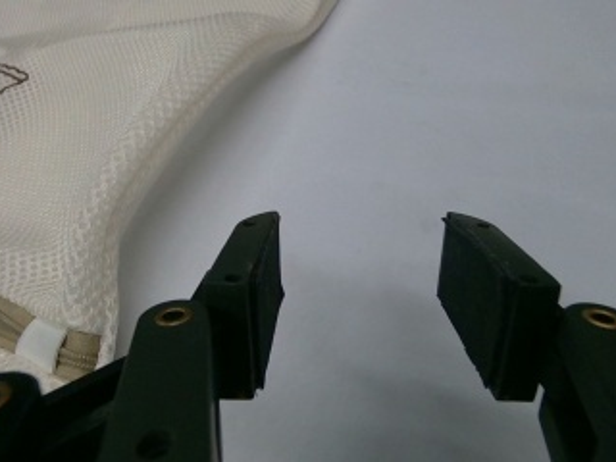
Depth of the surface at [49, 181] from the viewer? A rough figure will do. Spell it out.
twenty-three centimetres

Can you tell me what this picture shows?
A dark robotic gripper with its two fingers open is held over a plain pale surface, with some white netted fabric lying off to the left.

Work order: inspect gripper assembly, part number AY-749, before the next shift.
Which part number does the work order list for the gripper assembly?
AY-749

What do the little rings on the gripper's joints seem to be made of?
Brass-coloured metal

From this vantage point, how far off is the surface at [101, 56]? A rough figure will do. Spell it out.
twenty-six centimetres

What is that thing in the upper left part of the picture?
It looks like a white mesh bag with a zipper along its edge.

